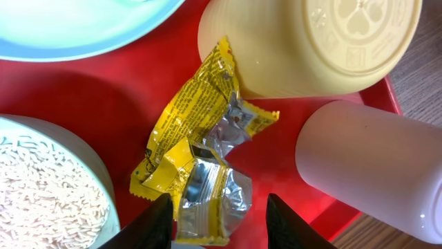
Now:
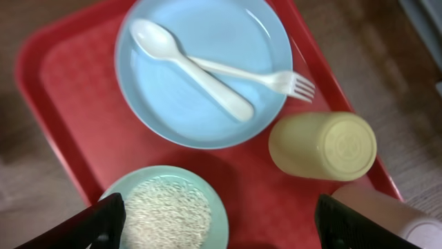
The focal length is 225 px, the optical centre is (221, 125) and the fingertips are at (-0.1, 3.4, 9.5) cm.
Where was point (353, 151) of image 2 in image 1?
[373, 17]
